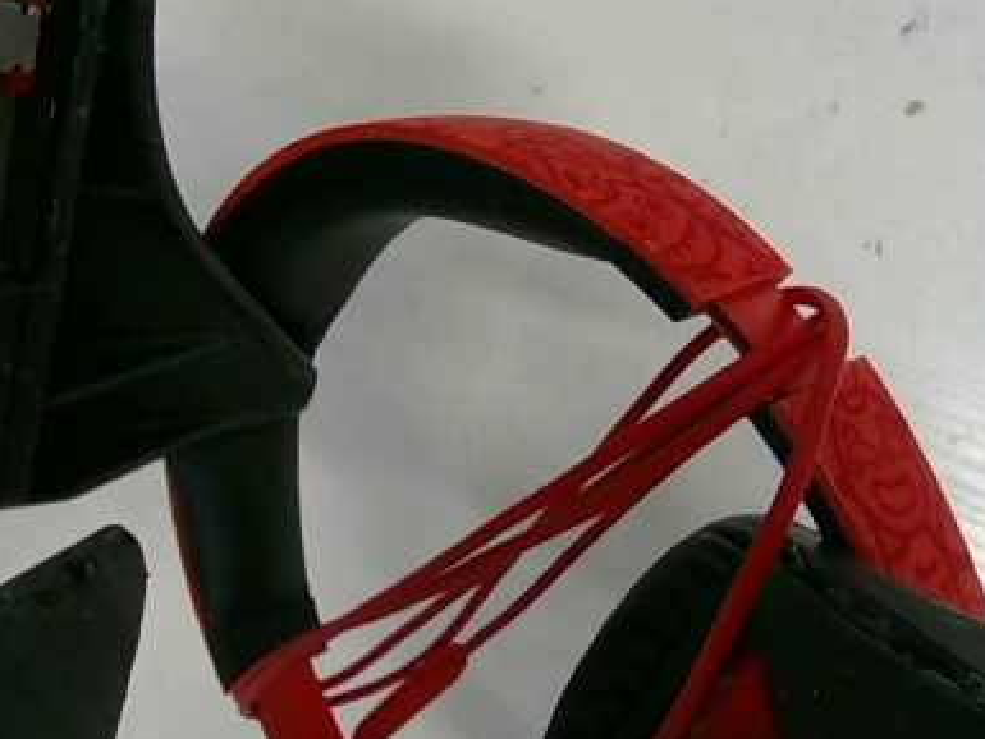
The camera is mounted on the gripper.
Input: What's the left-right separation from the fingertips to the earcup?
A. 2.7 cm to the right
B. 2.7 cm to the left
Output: A. 2.7 cm to the right
